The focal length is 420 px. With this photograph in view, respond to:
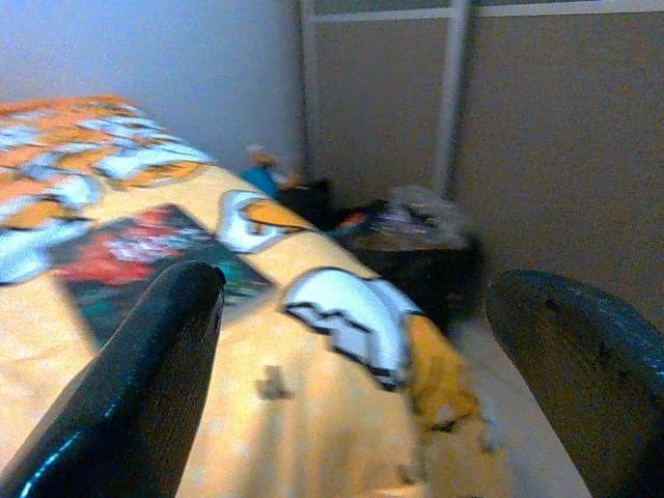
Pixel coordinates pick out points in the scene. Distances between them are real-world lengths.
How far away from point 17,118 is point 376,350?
1.101 m

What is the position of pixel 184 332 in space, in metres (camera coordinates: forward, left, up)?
(0.074, 0.025, -0.015)

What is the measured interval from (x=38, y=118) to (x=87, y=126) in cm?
18.8

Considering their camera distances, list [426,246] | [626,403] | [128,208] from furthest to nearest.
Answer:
[426,246] > [128,208] > [626,403]

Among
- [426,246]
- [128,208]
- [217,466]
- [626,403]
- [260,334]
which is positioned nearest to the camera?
[626,403]

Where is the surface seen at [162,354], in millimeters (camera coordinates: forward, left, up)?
(66, 26, -17)

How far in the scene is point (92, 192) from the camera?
21.36 inches

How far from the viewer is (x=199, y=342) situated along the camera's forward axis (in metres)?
0.082

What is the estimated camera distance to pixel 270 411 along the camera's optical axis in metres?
0.283

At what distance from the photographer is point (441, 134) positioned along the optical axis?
1103mm

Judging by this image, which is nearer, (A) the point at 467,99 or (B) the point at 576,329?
(B) the point at 576,329

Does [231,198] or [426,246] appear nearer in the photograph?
[231,198]

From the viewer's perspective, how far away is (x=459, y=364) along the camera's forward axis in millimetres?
413

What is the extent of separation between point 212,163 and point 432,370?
0.494 m

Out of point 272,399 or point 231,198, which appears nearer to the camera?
point 272,399

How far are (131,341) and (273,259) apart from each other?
13.18 inches

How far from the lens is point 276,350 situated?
12.24 inches

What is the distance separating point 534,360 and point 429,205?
103.7 cm

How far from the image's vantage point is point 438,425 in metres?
0.379

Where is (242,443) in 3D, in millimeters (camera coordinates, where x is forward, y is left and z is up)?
(269, 56, -127)

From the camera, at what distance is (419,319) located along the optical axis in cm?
40.3

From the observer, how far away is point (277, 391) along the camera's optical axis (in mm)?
291
